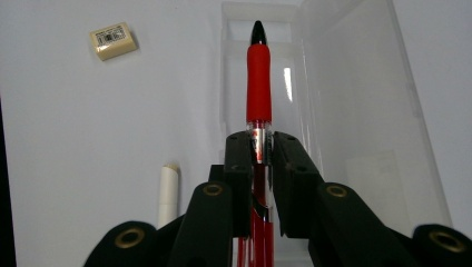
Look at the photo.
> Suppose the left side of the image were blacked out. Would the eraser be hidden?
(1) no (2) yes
2
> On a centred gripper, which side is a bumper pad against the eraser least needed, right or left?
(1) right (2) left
1
